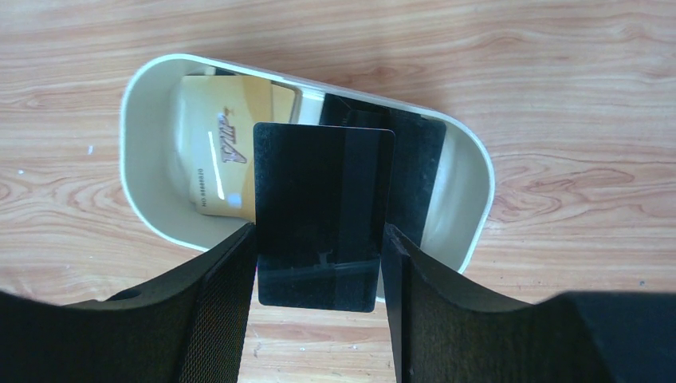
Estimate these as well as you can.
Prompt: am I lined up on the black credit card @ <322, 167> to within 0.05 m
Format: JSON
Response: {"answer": true}

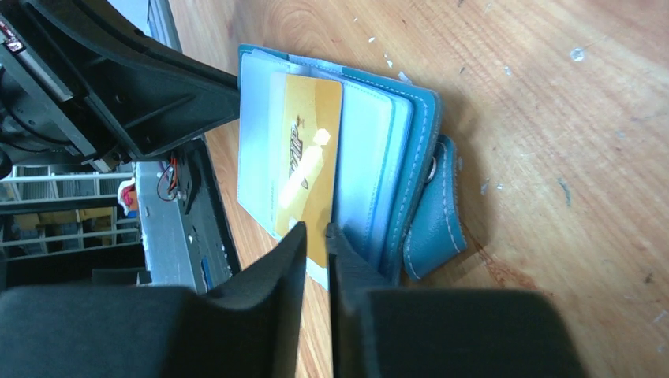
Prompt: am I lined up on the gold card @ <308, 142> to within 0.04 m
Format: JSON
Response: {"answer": true}

